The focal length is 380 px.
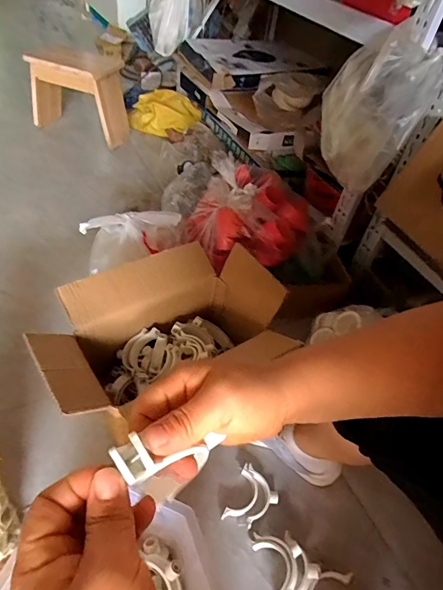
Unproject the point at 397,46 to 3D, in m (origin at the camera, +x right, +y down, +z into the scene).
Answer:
(0.329, -0.467, 0.712)

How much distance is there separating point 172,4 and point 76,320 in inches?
53.65

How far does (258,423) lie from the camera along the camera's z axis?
0.777ft

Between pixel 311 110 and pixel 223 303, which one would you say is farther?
pixel 311 110

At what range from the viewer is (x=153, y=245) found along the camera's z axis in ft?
3.33

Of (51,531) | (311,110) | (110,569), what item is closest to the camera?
(110,569)

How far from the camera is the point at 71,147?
1.49 metres

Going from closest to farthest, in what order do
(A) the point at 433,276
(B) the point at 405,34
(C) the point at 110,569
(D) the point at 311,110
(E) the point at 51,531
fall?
(C) the point at 110,569 → (E) the point at 51,531 → (B) the point at 405,34 → (A) the point at 433,276 → (D) the point at 311,110

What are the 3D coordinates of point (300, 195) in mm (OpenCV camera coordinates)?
(245, -308, 1178)

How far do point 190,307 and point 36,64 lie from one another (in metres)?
1.15

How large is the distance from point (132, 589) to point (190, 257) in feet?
2.14

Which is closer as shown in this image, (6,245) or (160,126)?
(6,245)

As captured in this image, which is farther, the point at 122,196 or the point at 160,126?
the point at 160,126

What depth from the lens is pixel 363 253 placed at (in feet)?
3.46

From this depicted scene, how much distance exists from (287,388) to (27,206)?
1226mm

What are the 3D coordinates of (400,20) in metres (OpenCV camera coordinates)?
(0.352, -0.540, 0.747)

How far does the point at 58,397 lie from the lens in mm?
538

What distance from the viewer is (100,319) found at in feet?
2.34

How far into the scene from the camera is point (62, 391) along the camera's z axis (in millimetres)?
549

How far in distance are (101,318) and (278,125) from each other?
3.184 ft

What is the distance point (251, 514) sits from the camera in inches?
26.59

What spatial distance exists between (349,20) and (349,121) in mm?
243

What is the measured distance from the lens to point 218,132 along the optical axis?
5.018 feet
